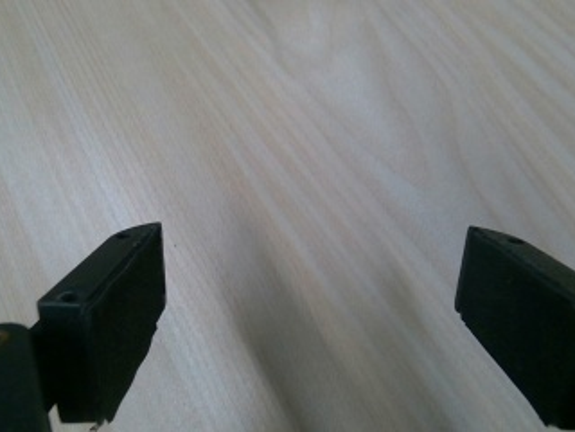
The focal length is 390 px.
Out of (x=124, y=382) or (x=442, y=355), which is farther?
(x=442, y=355)

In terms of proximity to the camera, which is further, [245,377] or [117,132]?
[117,132]

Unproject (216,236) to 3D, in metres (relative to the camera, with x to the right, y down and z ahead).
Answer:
(-0.025, 0.007, 0.138)

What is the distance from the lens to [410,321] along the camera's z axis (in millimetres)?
128

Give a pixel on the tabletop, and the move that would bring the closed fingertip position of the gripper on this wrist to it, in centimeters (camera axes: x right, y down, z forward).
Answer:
(309, 315), offset (0.3, 2.7, 1.8)

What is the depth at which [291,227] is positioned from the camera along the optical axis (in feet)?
0.449

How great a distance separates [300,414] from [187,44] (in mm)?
143

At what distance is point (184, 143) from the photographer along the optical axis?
0.146 m

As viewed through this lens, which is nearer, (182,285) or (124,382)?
(124,382)

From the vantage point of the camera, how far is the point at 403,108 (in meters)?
0.144

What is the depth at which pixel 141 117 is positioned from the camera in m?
0.149

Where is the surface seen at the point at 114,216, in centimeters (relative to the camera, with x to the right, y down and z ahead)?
(-6.4, 0.0, 14.1)

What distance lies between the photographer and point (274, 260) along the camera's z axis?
135 mm

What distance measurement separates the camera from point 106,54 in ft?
0.513

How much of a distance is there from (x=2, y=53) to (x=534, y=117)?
21.1 cm

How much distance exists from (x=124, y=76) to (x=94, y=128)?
2.4cm

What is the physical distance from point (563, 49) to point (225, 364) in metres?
0.164

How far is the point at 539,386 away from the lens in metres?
0.069
